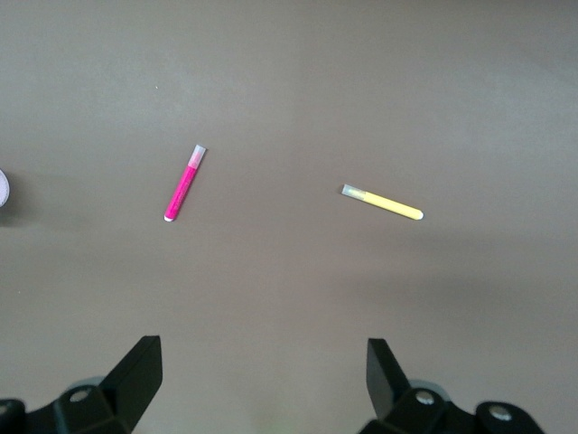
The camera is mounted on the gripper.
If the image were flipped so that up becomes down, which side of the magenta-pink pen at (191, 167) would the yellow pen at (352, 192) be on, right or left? Right.
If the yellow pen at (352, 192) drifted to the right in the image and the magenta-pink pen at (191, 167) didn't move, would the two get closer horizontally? No.
